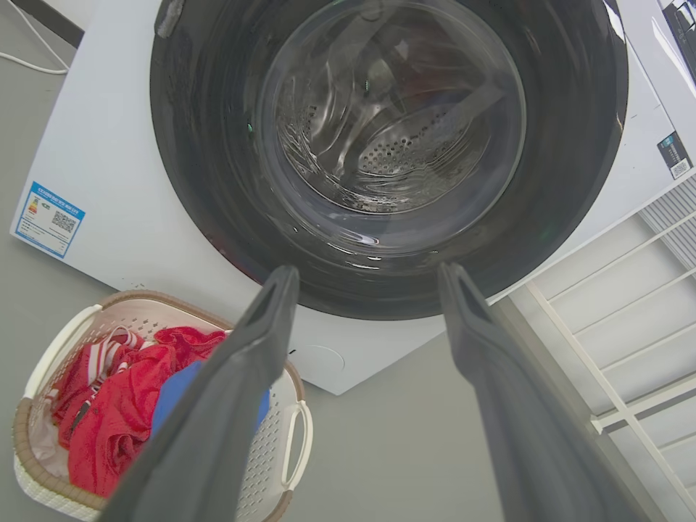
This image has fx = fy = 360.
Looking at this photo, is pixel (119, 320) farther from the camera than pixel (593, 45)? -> yes
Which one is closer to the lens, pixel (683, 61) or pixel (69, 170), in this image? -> Comparing pixel (683, 61) and pixel (69, 170), the smaller distance from the camera belongs to pixel (683, 61).
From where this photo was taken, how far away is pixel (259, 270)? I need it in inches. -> The picture puts pixel (259, 270) at a depth of 19 inches.
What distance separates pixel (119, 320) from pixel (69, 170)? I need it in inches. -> Between pixel (119, 320) and pixel (69, 170), the distance is 8 inches.
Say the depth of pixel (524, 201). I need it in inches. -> The depth at pixel (524, 201) is 16 inches.
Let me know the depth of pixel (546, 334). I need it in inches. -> Pixel (546, 334) is at a depth of 74 inches.
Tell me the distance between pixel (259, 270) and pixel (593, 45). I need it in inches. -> The direct distance between pixel (259, 270) and pixel (593, 45) works out to 17 inches.
